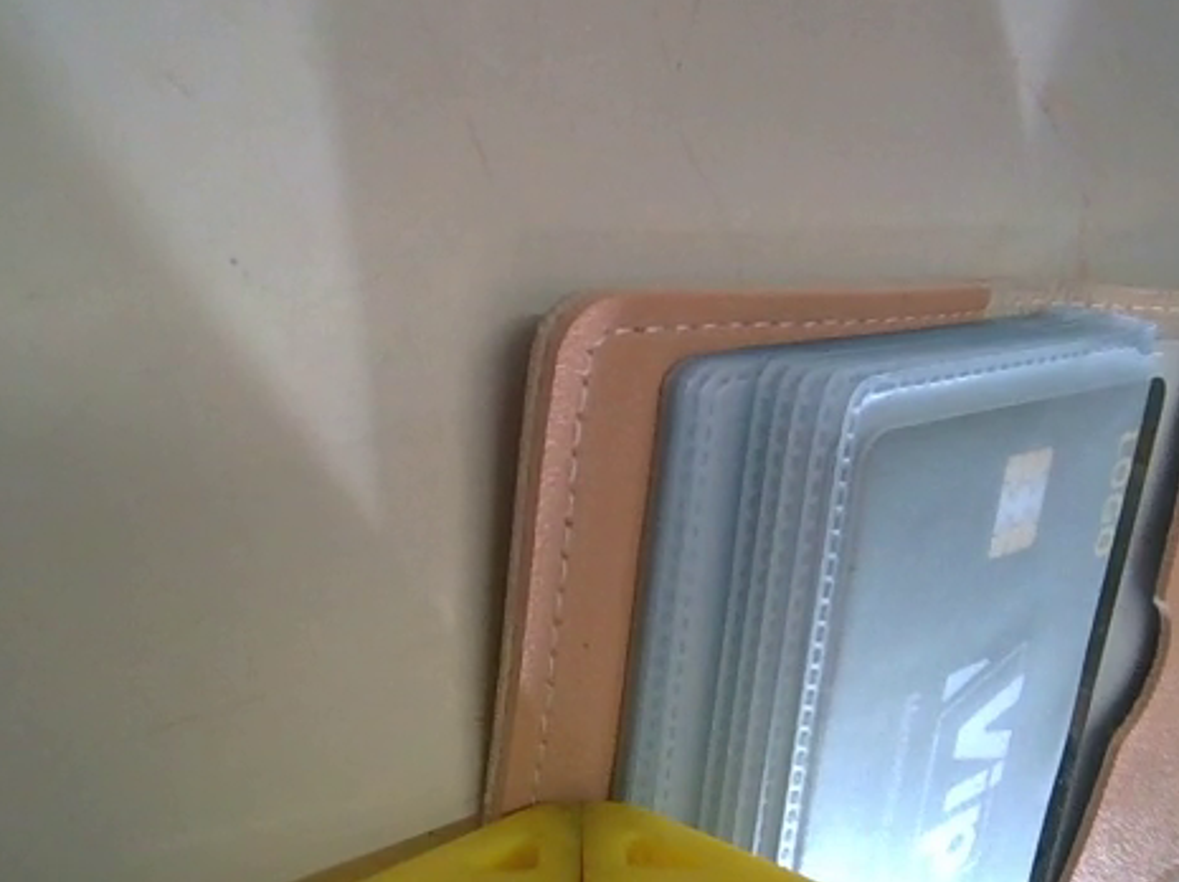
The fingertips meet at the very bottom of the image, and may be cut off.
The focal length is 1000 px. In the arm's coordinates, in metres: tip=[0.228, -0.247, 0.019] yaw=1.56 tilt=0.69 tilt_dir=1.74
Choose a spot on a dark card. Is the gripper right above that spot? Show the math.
Dark card: pixel (947, 639)
Where the gripper would land: (562, 838)
Offset right in the picture ≈ 0.035 m
Offset up in the picture ≈ 0.016 m
Picture right, in the arm's axes = (cos(yaw), sin(yaw)) = (cos(1.56), sin(1.56)) = (0.011, 1.000)
Picture up, in the arm's axes = (-sin(yaw), cos(yaw)) = (-1.000, 0.011)
Move = offset right × picture right + offset up × picture up = 0.035 × (0.011, 1.000) + 0.016 × (-1.000, 0.011) = (-0.016, 0.035) m
New position = tip + move = (0.228, -0.247) + (-0.016, 0.035) = (0.212, -0.212) m
Distance to move = √((-0.016)² + 0.035²) = 0.038 m
Lined up (within 0.02 m)? 0.038 ≥ 0.02, so no
